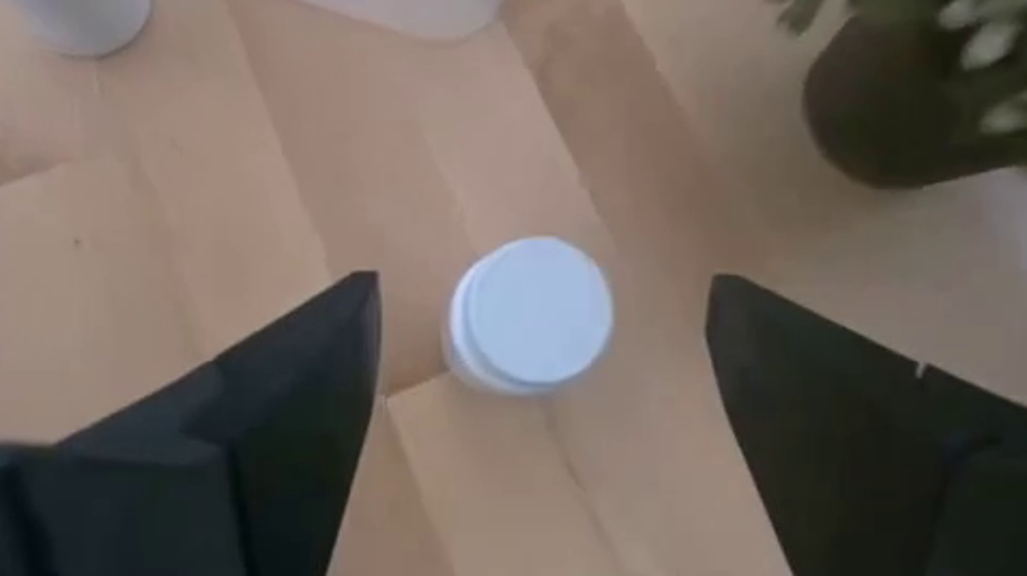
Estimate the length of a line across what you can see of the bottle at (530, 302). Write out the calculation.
Actual size ≈ 3.6 cm
Endpoints: (530, 237), (530, 394)
Size in pixels = 394 − 237 = 157 px
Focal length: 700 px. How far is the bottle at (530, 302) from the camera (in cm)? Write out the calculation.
Distance = focal length × actual size ÷ size in pixels = 700 × 3.6 ÷ 157 = 16.1 cm
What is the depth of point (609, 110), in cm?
25.8
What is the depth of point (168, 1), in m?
0.254
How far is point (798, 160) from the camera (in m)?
0.260
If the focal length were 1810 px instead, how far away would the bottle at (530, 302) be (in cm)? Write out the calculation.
Distance = focal length × actual size ÷ size in pixels = 1810 × 3.6 ÷ 157 = 41.5 cm
